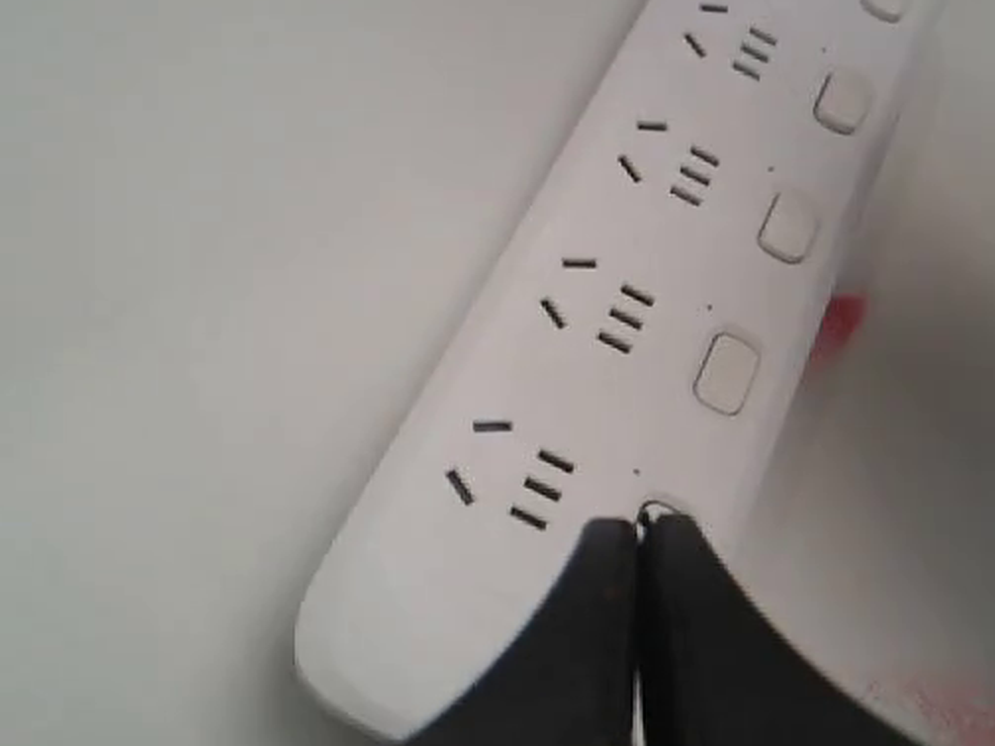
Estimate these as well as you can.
the switches left or right of hand = Right.
forward fingertip travel left to the strip = 10 cm.
the strip offset left or right of the jaws = Left: 3 cm.
axial distance tip to the switches = 11 cm.
